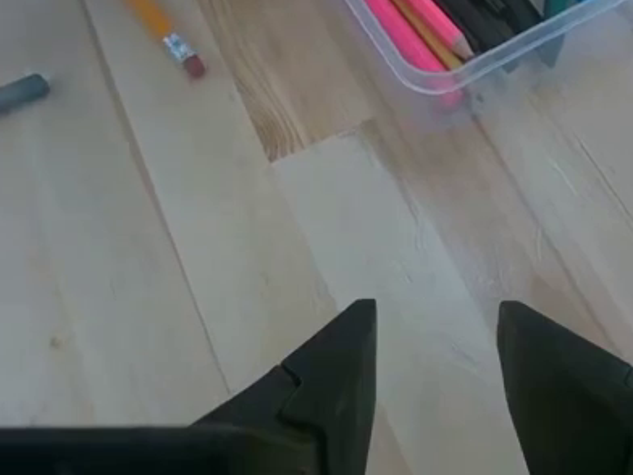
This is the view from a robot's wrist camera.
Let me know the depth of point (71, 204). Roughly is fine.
around 21 centimeters
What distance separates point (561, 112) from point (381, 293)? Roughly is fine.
around 10 centimeters
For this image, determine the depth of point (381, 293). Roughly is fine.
around 18 centimeters
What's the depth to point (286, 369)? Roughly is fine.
around 8 centimeters
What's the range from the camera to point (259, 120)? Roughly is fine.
around 21 centimeters
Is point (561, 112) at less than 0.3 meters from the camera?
yes
